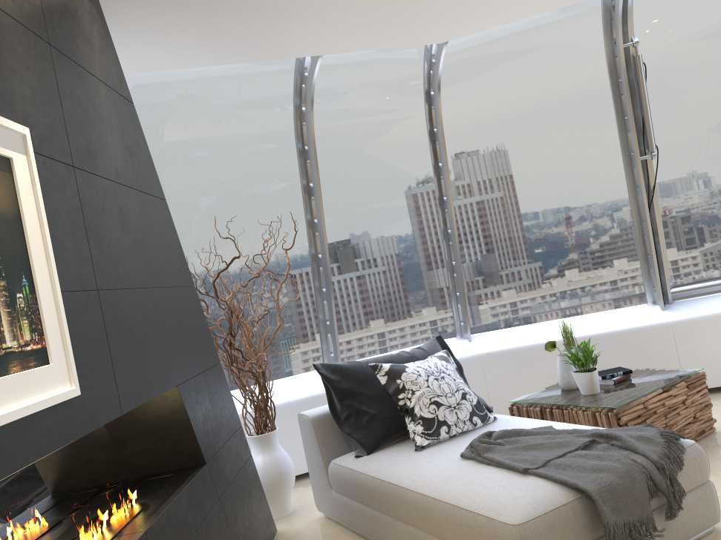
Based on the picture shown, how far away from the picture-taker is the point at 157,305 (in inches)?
111

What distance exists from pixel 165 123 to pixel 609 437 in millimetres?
3689

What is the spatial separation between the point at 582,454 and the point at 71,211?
2333 mm

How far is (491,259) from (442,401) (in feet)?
7.90

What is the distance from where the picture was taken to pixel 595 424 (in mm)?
3978

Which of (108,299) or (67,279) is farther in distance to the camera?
(108,299)

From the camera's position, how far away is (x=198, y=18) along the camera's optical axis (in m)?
3.30

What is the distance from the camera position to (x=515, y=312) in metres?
6.07

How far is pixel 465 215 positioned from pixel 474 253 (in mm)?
361

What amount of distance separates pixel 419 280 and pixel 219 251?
181 centimetres

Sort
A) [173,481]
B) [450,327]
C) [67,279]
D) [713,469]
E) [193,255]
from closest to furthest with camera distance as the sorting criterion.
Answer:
1. [67,279]
2. [173,481]
3. [713,469]
4. [193,255]
5. [450,327]

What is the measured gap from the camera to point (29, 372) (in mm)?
1699

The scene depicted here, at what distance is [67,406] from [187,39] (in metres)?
2.31

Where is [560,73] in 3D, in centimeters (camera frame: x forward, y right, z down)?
(536, 163, -160)

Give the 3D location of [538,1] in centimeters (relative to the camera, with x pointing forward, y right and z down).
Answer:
(402, 109, -164)

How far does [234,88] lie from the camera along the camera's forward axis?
16.1 ft

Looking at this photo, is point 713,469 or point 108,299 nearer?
point 108,299

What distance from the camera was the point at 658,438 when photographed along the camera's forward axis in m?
3.01

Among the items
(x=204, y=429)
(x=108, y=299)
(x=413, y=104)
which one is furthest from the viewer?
(x=413, y=104)

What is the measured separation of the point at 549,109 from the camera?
5.47 meters

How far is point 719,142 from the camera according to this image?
209 inches

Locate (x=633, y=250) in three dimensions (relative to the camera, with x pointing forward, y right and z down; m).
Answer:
(5.71, 2.35, -0.17)

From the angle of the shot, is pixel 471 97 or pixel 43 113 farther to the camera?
pixel 471 97
